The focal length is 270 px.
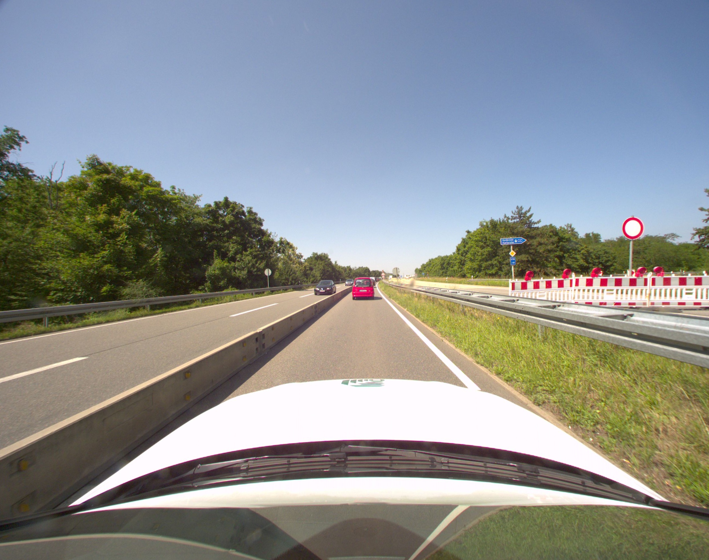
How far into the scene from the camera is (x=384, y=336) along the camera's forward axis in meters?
6.92

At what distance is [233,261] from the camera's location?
33.1 meters

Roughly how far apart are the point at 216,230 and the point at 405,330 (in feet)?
106

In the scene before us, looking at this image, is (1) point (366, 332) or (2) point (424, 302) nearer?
(1) point (366, 332)

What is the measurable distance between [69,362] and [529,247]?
4715 cm

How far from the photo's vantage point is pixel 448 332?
22.0 feet

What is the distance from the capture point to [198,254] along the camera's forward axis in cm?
3121

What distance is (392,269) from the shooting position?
1041 inches

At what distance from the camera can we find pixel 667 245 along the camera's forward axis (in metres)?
75.9

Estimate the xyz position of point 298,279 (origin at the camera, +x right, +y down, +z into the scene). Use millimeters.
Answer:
(-10903, 167, 47219)

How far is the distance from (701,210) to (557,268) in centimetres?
1938

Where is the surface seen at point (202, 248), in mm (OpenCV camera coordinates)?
(-20419, -3867, 34374)

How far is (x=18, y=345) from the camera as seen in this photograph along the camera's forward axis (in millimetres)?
6681

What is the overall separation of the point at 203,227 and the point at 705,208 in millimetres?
55351

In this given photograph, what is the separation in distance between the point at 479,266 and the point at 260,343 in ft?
155

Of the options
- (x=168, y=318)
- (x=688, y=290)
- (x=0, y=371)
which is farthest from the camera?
(x=688, y=290)

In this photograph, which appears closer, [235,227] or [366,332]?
[366,332]

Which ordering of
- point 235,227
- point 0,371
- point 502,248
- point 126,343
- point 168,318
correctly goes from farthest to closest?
1. point 502,248
2. point 235,227
3. point 168,318
4. point 126,343
5. point 0,371

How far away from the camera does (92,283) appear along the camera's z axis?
1497 centimetres

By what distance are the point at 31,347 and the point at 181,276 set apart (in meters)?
30.5

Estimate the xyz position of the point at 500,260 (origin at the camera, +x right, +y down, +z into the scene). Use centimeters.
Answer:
(2300, -287, 4325)

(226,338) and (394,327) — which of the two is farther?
(394,327)

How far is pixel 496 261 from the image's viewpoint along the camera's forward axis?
43.5 meters
